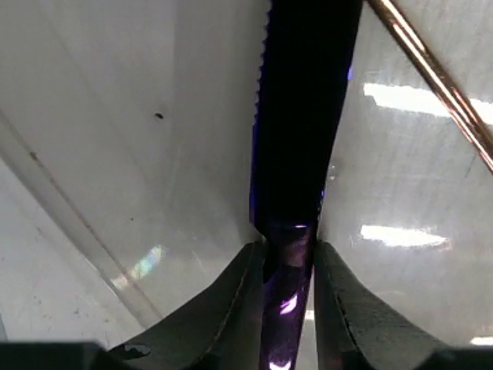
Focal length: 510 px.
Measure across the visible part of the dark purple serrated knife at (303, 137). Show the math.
Actual size ≈ 1.9 cm
Endpoints: (253, 128), (332, 143)
Apparent size = sqrt((332 - 253)^2 + (143 - 128)^2) = 80 px
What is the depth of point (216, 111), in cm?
12.2
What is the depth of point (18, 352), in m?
0.033
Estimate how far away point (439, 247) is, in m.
0.152
